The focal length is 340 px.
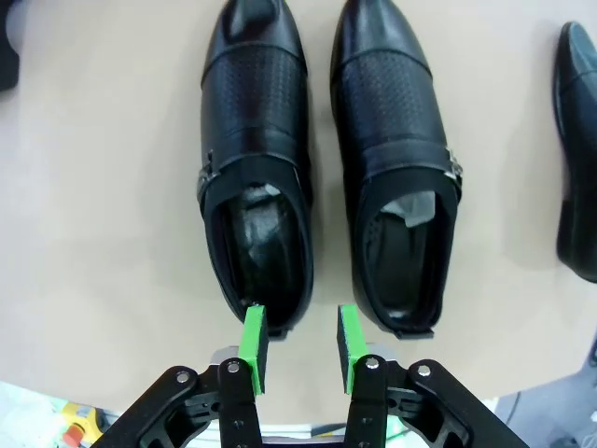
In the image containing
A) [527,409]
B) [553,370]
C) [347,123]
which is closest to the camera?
[347,123]

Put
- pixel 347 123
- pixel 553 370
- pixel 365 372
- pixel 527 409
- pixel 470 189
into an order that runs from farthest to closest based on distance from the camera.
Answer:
pixel 527 409 > pixel 553 370 > pixel 470 189 > pixel 347 123 > pixel 365 372

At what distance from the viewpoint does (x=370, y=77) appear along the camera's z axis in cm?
21.9

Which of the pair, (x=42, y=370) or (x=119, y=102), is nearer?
(x=119, y=102)

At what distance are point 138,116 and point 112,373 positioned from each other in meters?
0.29

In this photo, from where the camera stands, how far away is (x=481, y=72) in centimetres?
26.1

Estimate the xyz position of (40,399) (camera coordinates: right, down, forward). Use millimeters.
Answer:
(-543, 355, 496)

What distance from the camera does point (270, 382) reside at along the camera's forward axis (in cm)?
33.6

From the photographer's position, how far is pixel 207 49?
0.851ft

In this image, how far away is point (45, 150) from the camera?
27.8 cm

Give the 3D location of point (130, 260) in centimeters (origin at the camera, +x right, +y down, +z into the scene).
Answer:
(-16.6, 2.9, 30.5)

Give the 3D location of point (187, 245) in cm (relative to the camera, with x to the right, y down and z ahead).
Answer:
(-10.2, 1.3, 30.1)

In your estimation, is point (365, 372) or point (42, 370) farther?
point (42, 370)

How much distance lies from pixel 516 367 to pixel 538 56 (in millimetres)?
361

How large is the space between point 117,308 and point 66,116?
207mm

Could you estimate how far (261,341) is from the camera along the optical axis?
0.12 meters

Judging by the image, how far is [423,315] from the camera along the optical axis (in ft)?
0.76

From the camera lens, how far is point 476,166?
0.928ft

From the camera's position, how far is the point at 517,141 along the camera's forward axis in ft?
0.91

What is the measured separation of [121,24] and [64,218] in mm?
205

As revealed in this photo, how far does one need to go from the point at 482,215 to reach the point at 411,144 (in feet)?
0.48

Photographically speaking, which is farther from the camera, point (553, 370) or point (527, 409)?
point (527, 409)

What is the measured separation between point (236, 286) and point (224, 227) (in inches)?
1.62
